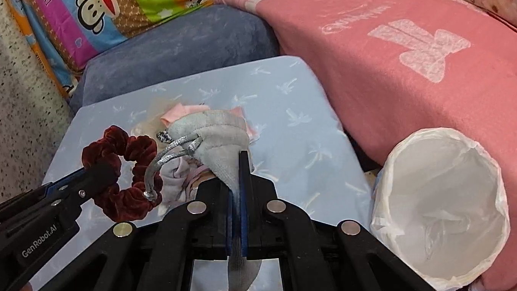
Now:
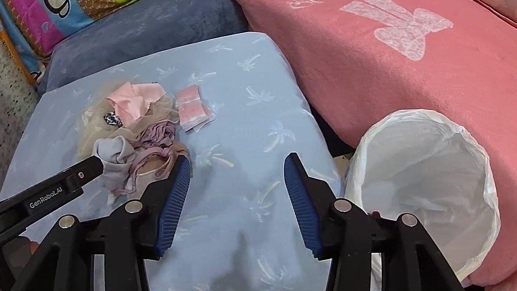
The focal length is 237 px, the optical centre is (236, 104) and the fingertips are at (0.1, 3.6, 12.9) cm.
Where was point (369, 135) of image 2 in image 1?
[395, 153]
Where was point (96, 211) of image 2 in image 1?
[149, 219]
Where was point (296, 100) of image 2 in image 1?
[331, 121]
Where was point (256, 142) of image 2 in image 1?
[298, 160]
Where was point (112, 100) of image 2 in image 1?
[166, 120]
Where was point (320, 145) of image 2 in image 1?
[352, 161]
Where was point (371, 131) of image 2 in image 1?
[396, 148]
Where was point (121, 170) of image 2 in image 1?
[176, 184]
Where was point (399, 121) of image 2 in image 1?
[421, 139]
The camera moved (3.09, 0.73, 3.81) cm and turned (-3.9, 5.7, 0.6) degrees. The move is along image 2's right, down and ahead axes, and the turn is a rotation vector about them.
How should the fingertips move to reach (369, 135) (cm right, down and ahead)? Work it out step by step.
Match in image 1: (395, 153)
Lens distortion: too large to triangulate
Depth by eye ≈ 26.0 cm
Right of the camera ≈ 16.6 cm
Down from the camera ≈ 3.9 cm
From the fingertips = (right, down, depth) - fingertips = (16.6, 3.9, 26.0) - (0.1, 3.6, 12.9) = (16.5, 0.3, 13.1) cm
Between the fingers? no
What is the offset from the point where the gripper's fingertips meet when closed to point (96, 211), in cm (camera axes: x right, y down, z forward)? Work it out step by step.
Match in image 1: (149, 219)
Lens distortion: too large to triangulate
Depth by eye ≈ 26.3 cm
Right of the camera ≈ -19.6 cm
Down from the camera ≈ 14.9 cm
From the fingertips = (right, down, depth) - fingertips = (-19.6, 14.9, 26.3) - (0.1, 3.6, 12.9) = (-19.7, 11.3, 13.4) cm
Between the fingers? no
